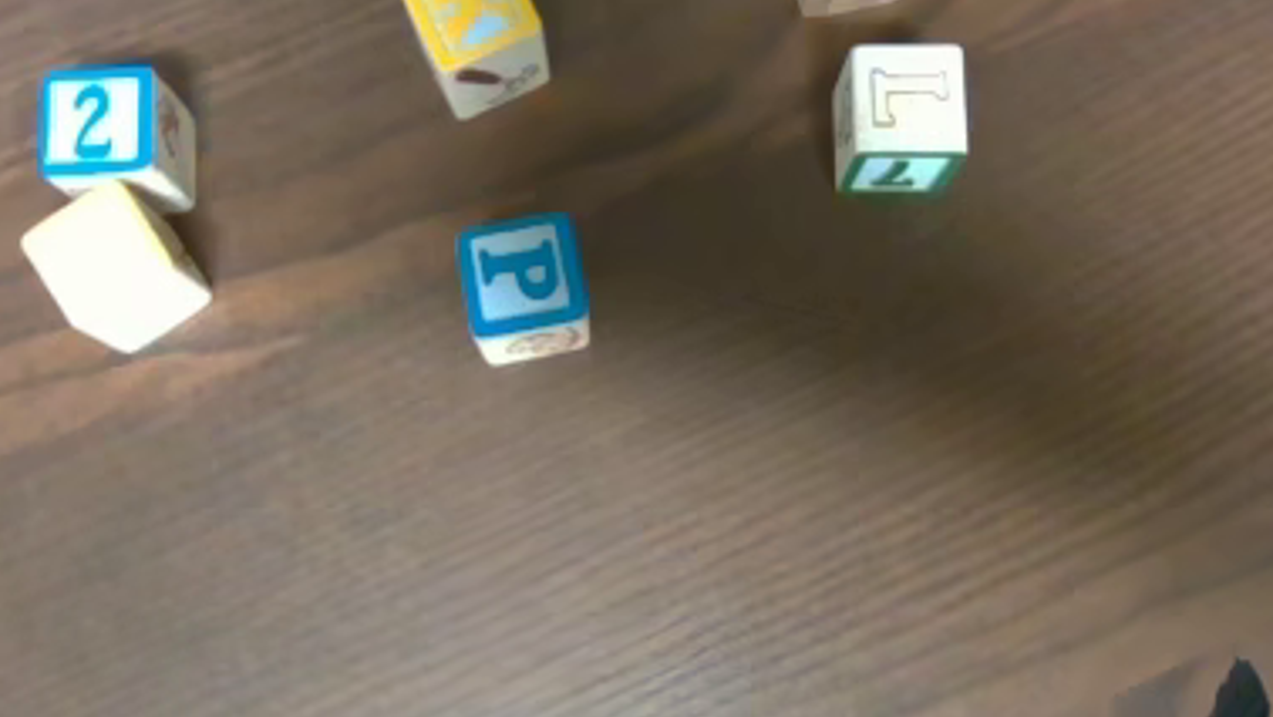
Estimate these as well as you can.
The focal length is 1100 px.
would the white block located at x=109, y=254 be more than 0.9in across
Yes.

Need depth of the cube located at x=527, y=297 from the camera. Use inches. A rough figure will do.
11in.

What is the distance between the camera and the white block located at x=109, y=254 in inches? A rough figure will do.
11in.

Find the distance between the cube located at x=527, y=297 and the white block located at x=109, y=254. Use inches. A rough figure will do.
4in.

